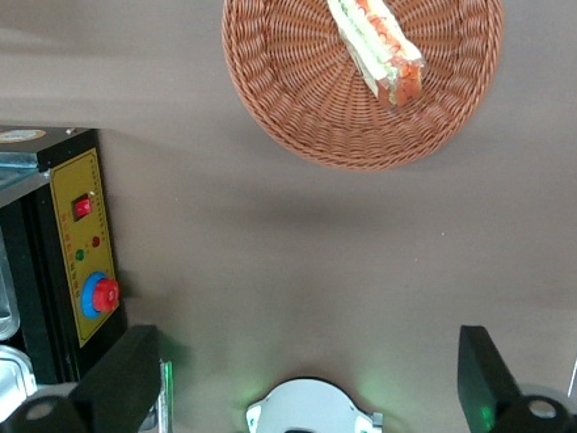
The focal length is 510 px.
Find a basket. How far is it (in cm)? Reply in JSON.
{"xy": [299, 84], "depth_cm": 59.5}
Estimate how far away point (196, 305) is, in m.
0.718
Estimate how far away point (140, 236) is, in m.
0.690
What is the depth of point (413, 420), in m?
0.751
